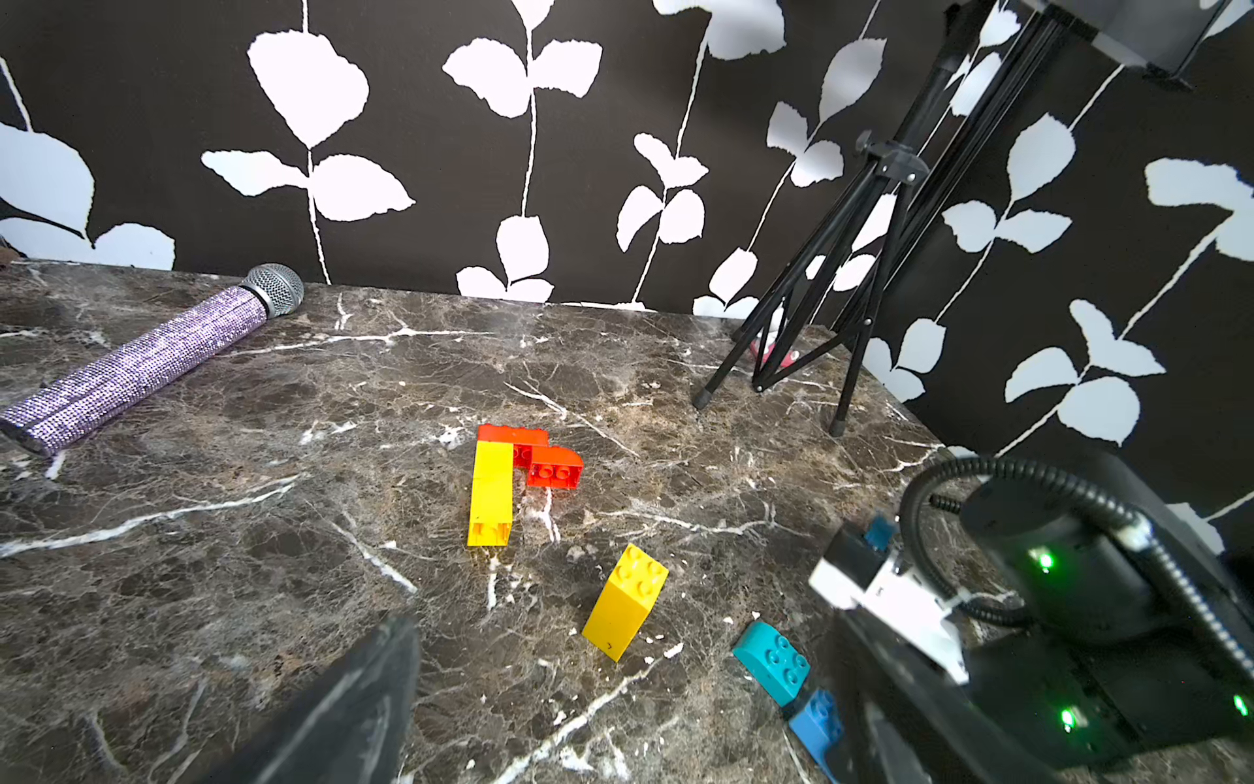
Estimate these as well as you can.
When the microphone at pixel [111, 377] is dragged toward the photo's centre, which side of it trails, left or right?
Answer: left
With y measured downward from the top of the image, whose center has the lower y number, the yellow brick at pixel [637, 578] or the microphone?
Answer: the microphone
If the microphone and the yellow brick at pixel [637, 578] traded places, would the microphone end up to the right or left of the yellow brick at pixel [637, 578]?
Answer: right
